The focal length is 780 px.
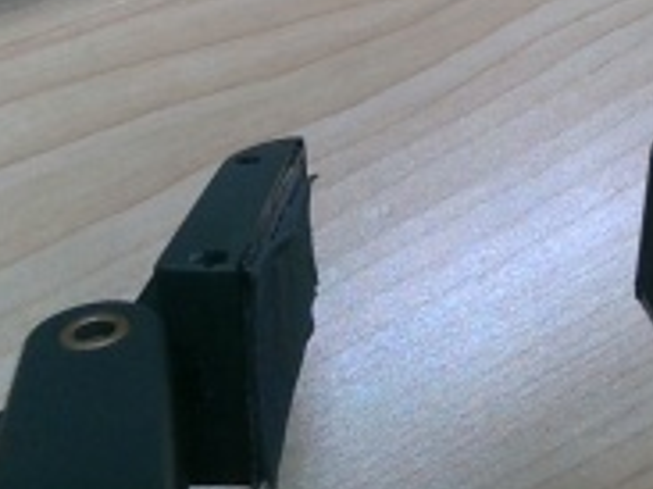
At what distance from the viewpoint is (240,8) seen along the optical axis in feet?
0.56

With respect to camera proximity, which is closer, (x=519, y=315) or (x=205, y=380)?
(x=205, y=380)

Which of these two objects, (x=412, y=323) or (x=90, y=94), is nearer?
(x=412, y=323)

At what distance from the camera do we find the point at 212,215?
88 millimetres

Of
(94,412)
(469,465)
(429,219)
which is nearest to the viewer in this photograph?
(94,412)

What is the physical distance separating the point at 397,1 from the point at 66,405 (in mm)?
131

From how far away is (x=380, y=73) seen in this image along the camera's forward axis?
6.39 inches

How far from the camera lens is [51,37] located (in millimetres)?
164

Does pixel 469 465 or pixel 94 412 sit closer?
pixel 94 412

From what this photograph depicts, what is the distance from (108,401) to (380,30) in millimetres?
121

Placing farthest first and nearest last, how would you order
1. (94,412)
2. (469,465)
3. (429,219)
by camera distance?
(429,219)
(469,465)
(94,412)

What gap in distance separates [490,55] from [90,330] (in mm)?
117

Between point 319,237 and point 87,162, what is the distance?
4.6 cm

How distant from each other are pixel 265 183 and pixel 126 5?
0.304 feet

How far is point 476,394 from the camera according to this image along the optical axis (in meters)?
0.13

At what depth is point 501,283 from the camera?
140 millimetres

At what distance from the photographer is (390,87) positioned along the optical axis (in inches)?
6.31

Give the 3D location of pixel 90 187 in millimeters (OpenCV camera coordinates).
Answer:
(-42, -11, 147)

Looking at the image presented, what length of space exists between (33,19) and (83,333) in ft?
0.36

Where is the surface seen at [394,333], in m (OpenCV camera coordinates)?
(0.012, 0.015, 0.135)

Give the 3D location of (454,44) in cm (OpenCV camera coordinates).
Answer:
(2.9, -4.4, 16.7)

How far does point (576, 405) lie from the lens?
0.423ft

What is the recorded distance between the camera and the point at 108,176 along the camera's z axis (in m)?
0.15
